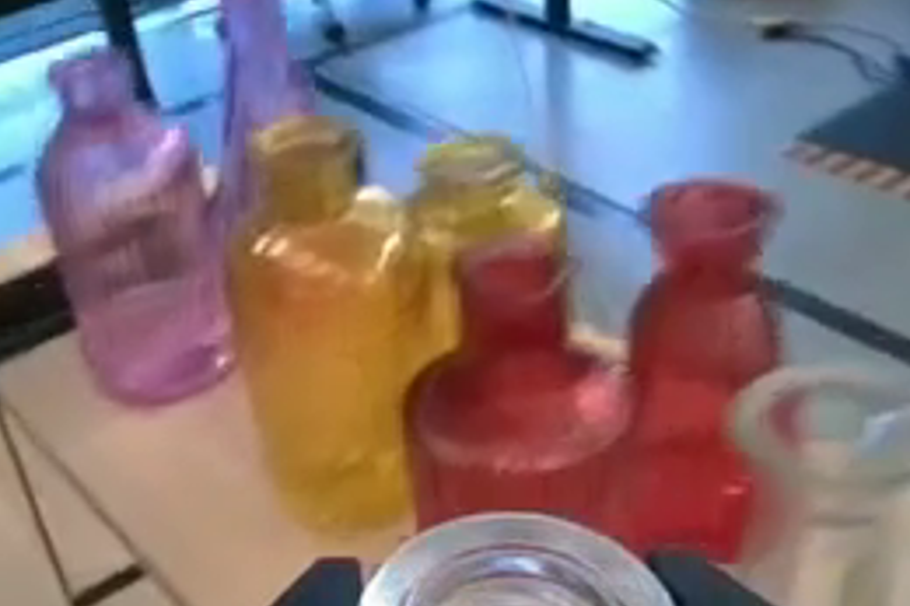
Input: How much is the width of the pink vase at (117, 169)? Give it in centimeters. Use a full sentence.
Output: A gripper closing on the pink vase at (117, 169) needs an opening of about 5.7 centimeters.
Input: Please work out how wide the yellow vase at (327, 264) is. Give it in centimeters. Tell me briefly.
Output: Measured across, the yellow vase at (327, 264) comes to 5.7 centimeters.
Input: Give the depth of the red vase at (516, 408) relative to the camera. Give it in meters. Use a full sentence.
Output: From where the picture was taken, the red vase at (516, 408) is about 0.272 meters away.
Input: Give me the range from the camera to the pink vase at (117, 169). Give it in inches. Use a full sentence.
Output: In camera coordinates, the pink vase at (117, 169) has a depth of 15.9 inches.
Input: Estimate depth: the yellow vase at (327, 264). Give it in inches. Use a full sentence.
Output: The camera is separated from the yellow vase at (327, 264) by 13.0 inches.
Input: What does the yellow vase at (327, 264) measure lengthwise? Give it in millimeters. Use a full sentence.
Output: Based on the photo, the length of the yellow vase at (327, 264) is estimated at 131 millimeters.
